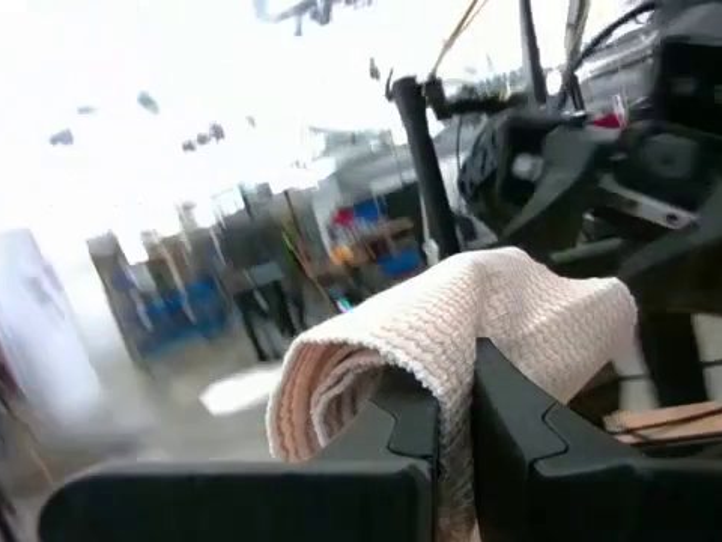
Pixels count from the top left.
Please report the distance between the lens and pixel x=304, y=88. Report lengths in cm. Tell me briefly.

From the lens, pixel x=304, y=88 is about 398 cm away.

Could you check which is nearer to the camera, pixel x=658, y=330 or pixel x=357, y=151? Use a full sentence.

When pixel x=658, y=330 and pixel x=357, y=151 are compared by distance to the camera, the closer is pixel x=658, y=330.

Please compute the straight-line distance between pixel x=152, y=368 and pixel x=477, y=437. Report lengths in cm. Tell me briefly.

Pixel x=152, y=368 and pixel x=477, y=437 sit about 478 cm from each other.

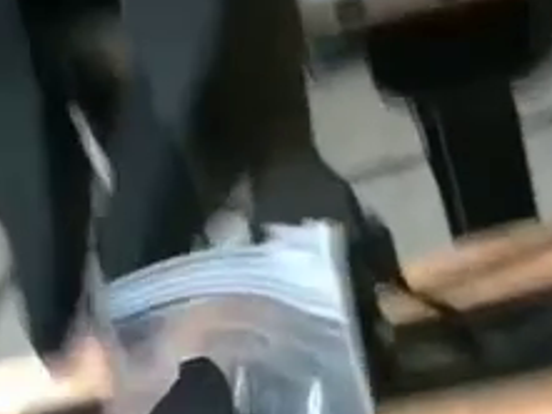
Please report the distance between the lens and pixel x=226, y=325. Report lengths in cm. Tell me briefly.

From the lens, pixel x=226, y=325 is about 11 cm away.

Could you check which is nearer to the camera, pixel x=213, y=385 or pixel x=146, y=215? Use a full sentence.

When pixel x=213, y=385 and pixel x=146, y=215 are compared by distance to the camera, the closer is pixel x=213, y=385.

Please compute the straight-line distance between pixel x=53, y=275 and pixel x=146, y=215. Report lengths in cm. Tell me briefly.

Pixel x=53, y=275 and pixel x=146, y=215 sit about 2 cm from each other.

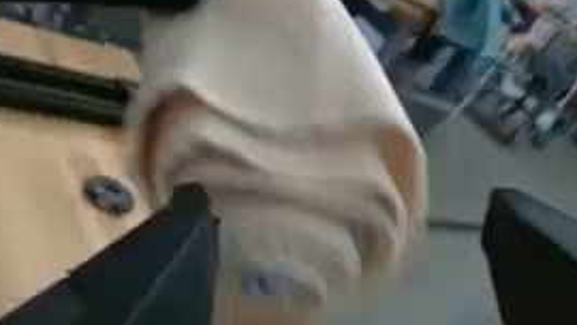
Please report the distance between the lens and pixel x=210, y=93. Report lengths in cm. Tell me briefly.

From the lens, pixel x=210, y=93 is about 15 cm away.

Could you check which is nearer to the camera, pixel x=293, y=281 or pixel x=451, y=174? Use a full sentence.

When pixel x=293, y=281 and pixel x=451, y=174 are compared by distance to the camera, the closer is pixel x=293, y=281.

Please compute the straight-line distance between pixel x=287, y=291 and pixel x=451, y=174. Report lengths in cm. Tell me briefly.

Pixel x=287, y=291 and pixel x=451, y=174 sit about 382 cm from each other.

